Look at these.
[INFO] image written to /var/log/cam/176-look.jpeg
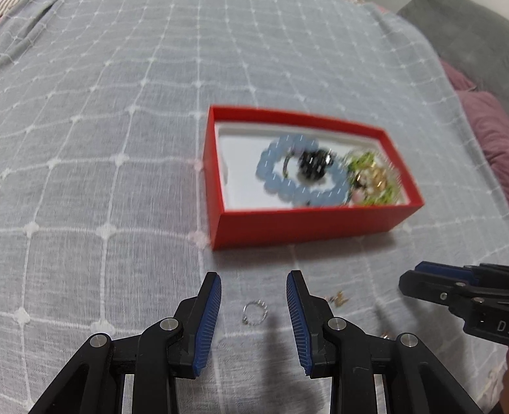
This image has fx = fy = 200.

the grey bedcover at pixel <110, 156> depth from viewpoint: 18.5 centimetres
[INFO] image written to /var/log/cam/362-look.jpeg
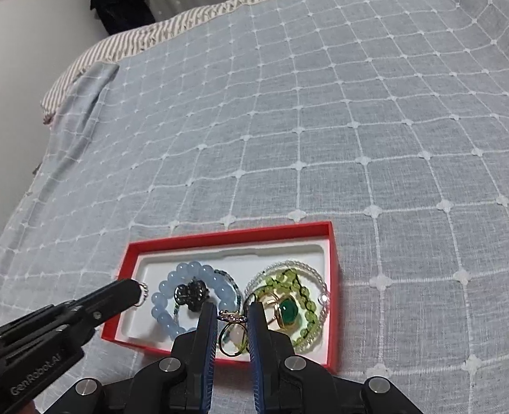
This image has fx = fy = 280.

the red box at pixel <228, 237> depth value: 20.6 centimetres
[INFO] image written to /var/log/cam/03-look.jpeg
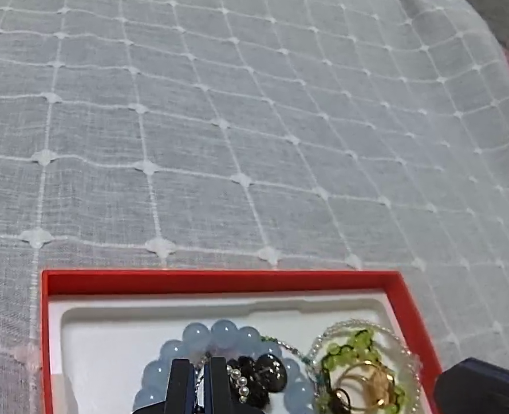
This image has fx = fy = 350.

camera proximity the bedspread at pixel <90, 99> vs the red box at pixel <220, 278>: the red box
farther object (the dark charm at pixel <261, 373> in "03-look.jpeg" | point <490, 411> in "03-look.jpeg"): the dark charm at pixel <261, 373> in "03-look.jpeg"
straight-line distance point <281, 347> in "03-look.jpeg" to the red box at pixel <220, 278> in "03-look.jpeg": 4.1 centimetres
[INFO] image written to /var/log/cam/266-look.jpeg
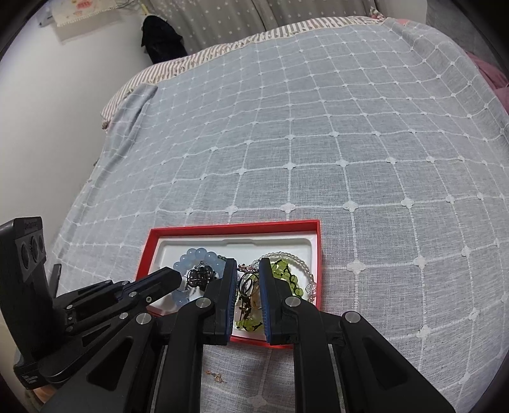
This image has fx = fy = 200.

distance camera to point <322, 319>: 6.6 centimetres
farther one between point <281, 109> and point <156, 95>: point <156, 95>
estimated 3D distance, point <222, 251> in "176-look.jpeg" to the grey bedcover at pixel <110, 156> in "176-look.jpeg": 13.5 centimetres
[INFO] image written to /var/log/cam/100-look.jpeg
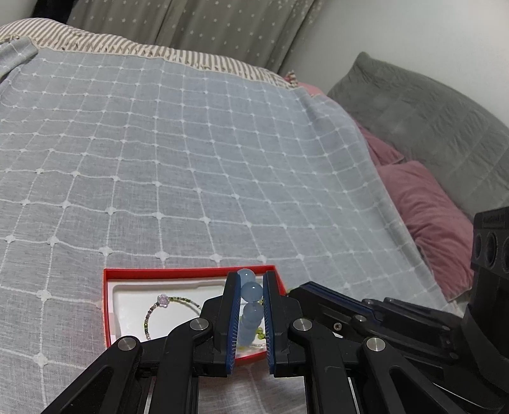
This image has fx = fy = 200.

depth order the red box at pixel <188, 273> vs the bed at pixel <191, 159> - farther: the bed
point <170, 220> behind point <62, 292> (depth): 14.7 centimetres
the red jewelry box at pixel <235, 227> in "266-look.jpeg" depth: 16.8 centimetres
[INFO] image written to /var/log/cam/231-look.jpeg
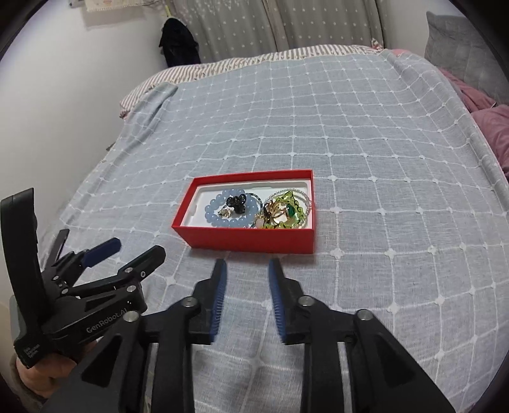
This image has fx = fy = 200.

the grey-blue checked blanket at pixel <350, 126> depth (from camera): 40.1 centimetres
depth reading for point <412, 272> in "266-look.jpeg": 13.1 centimetres
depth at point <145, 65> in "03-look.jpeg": 39.3 centimetres
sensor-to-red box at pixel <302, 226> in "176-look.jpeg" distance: 15.9 centimetres
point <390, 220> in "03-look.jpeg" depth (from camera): 36.4 centimetres
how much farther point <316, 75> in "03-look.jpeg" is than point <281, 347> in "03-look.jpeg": 36.4 centimetres
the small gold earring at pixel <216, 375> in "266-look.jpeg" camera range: 14.3 centimetres
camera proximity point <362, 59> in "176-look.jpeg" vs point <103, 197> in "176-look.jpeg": point <103, 197> in "176-look.jpeg"
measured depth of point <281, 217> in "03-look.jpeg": 30.4 centimetres
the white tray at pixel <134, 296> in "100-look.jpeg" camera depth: 18.2 centimetres
